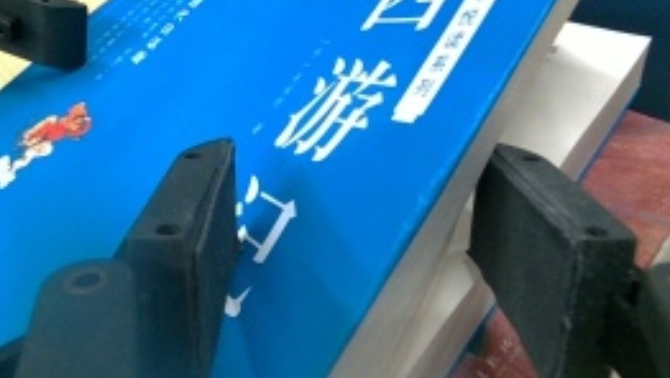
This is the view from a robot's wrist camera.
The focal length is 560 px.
### which of the white book located at (584, 85) and the point at (412, 256) does the camera see from farther away
Use a full sentence.
Of the white book located at (584, 85) and the point at (412, 256), the camera is farther from the white book located at (584, 85).

### Which of the point at (147, 249) and the reddish-brown book located at (661, 177) is at the front, depth-wise? Use a full sentence.
Measured from the camera, the closer of the point at (147, 249) and the reddish-brown book located at (661, 177) is the point at (147, 249).

### Could you estimate how far the blue book located at (277, 37) is from the camera? (in inches) Use a full sentence.
The estimated depth of the blue book located at (277, 37) from the camera is 5.6in.

### Estimate depth: the point at (615, 90). (in inches) Use a full sentence.
From where the picture was taken, the point at (615, 90) is about 5.1in away.

### From this vantage point, how far off is the point at (37, 182)? (in inches) Use a full sentence.
The point at (37, 182) has a depth from the camera of 5.7in.

